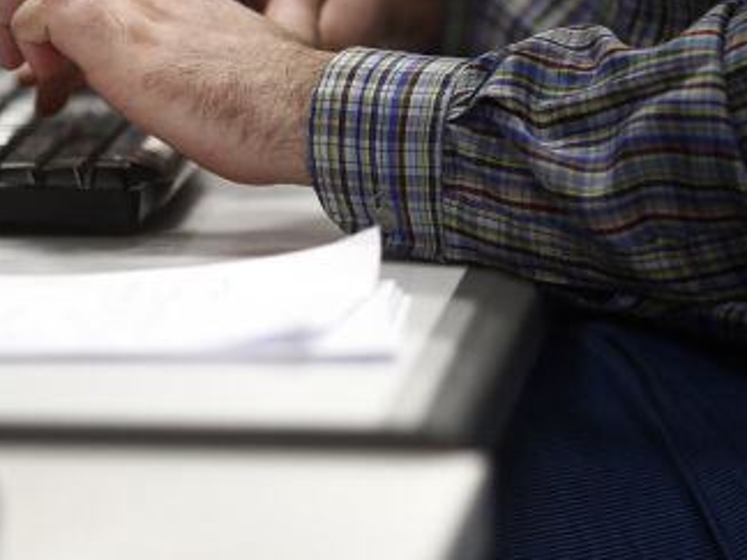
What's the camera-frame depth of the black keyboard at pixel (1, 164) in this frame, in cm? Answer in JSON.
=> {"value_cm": 119.3}
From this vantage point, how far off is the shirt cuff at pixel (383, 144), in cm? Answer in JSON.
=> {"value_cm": 115.8}
